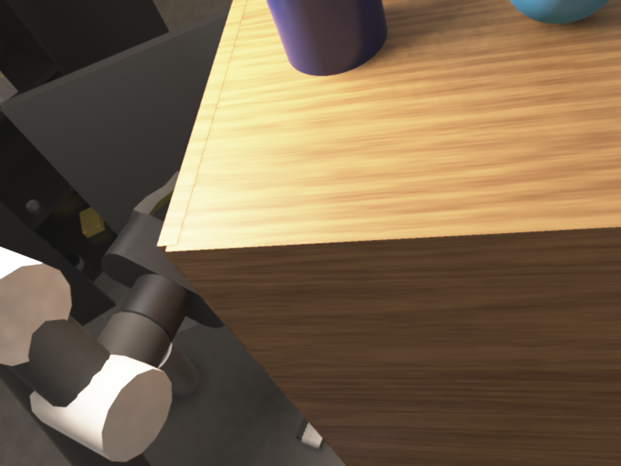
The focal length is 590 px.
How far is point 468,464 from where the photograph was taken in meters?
0.603

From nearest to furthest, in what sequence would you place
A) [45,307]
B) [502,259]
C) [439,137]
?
[502,259]
[439,137]
[45,307]

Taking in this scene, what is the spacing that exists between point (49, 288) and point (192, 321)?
137.0cm

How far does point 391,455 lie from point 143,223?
35.1 cm

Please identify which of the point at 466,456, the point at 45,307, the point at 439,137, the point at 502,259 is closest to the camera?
the point at 502,259

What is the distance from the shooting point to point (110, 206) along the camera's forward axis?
1.147m

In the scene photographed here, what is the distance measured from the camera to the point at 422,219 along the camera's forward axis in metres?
0.282

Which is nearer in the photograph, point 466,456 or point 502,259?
point 502,259

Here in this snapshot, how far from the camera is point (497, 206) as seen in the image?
0.275 meters

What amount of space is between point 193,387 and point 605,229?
716 millimetres

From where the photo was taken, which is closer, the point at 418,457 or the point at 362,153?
the point at 362,153

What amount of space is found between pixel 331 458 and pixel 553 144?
586 millimetres

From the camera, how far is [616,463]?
54.1cm

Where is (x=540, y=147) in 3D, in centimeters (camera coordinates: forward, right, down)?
(28.7, 11.3, -4.2)

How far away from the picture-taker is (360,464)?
659 mm

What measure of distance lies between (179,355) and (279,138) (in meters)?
0.545

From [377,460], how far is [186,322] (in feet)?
4.103

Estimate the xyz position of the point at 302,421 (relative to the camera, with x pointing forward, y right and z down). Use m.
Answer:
(0.786, -0.011, 0.252)

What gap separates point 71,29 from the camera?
152.3 cm

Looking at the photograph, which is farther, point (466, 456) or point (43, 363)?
point (466, 456)

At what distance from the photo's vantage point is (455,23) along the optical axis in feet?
1.171

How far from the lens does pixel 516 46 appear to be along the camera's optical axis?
0.331 metres

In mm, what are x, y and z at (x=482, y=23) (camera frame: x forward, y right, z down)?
(350, 103, -125)
